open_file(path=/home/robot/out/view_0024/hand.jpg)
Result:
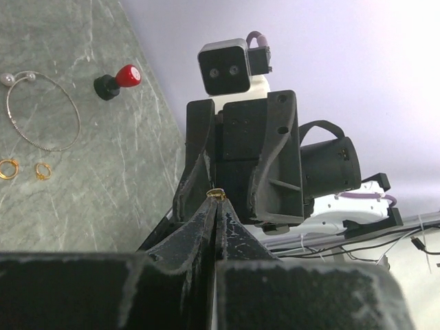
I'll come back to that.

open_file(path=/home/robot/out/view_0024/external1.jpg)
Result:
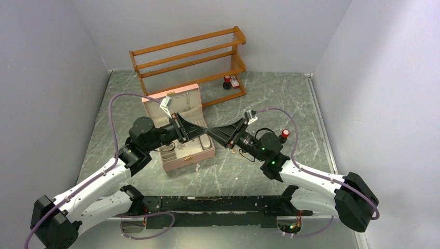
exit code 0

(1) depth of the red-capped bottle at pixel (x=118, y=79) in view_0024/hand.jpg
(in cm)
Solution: 50.6 centimeters.
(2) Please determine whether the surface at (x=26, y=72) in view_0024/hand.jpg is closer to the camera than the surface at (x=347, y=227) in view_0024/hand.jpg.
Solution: Yes.
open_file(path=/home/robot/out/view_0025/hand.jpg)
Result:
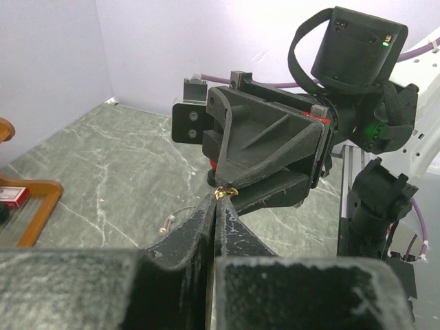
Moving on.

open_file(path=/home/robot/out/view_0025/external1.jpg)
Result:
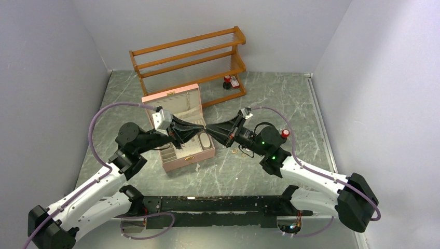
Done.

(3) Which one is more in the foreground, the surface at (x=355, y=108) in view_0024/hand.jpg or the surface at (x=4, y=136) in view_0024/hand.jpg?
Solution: The surface at (x=4, y=136) in view_0024/hand.jpg.
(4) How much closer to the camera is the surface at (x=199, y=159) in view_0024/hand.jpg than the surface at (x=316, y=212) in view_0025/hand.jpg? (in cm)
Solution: 38.8 centimeters.
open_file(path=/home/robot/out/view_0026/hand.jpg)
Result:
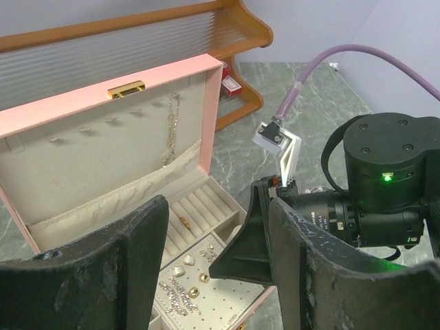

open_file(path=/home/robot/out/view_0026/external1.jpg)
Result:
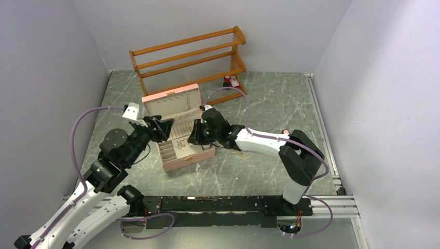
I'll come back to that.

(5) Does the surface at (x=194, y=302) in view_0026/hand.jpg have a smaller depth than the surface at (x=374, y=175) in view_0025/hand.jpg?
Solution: Yes.
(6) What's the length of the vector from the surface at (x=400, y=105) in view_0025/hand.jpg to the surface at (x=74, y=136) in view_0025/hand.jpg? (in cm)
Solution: 72.0 centimeters.
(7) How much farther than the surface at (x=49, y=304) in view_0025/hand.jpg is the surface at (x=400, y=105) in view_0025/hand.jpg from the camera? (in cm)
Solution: 24.9 centimeters.
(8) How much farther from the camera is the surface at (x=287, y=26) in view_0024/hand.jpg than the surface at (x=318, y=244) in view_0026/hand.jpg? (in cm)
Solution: 56.0 centimeters.
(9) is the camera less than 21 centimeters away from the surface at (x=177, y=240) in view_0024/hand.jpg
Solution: Yes.
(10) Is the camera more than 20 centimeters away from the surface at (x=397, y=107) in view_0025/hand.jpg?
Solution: Yes.
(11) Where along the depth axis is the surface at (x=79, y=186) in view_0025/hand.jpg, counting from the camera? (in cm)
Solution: 61.7 centimeters.
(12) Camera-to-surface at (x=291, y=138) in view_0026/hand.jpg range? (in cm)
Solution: 28.6 centimeters.
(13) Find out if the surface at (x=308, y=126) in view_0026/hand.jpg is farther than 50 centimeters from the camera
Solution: Yes.
